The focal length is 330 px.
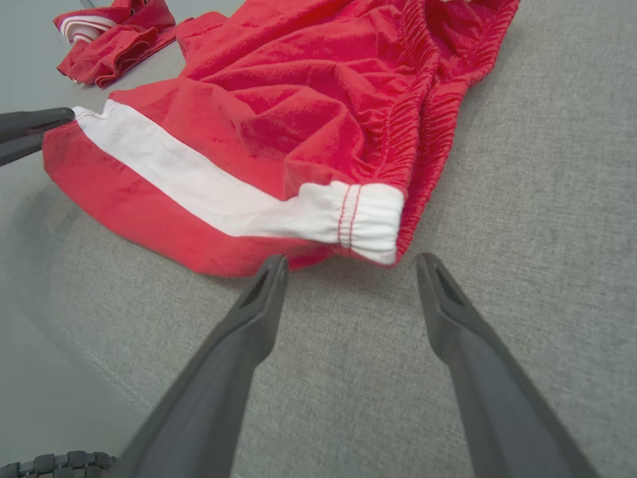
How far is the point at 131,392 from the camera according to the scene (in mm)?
175

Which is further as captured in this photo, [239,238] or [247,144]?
[247,144]

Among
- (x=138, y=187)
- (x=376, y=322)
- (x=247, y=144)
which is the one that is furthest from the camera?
(x=138, y=187)

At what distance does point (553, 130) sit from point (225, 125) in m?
0.172

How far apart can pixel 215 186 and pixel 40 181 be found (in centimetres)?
24.4

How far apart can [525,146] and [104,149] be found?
0.263 m

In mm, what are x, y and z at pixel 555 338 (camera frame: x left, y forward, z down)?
(-74, 97, 31)

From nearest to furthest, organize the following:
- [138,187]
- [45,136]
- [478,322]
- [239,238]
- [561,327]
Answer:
[478,322] < [561,327] < [239,238] < [138,187] < [45,136]

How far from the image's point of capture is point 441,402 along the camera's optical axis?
104mm

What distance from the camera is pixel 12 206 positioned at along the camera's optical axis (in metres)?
0.331

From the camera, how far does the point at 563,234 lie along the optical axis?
0.359 feet

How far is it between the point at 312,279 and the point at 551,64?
0.159 meters

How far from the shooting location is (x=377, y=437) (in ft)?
0.360

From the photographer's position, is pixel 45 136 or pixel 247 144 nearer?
pixel 247 144

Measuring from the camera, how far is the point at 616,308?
0.093m

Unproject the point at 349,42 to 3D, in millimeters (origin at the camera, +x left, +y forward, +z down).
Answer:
(-18, 191, -116)

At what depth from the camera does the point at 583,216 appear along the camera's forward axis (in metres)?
0.109

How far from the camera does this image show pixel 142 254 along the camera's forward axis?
204 millimetres

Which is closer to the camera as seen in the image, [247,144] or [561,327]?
[561,327]

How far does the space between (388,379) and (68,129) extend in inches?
11.18

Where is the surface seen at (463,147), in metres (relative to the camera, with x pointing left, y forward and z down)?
(-0.066, 0.144, -0.041)

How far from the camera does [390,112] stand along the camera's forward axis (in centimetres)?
14.7

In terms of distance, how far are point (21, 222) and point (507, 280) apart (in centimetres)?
39.0
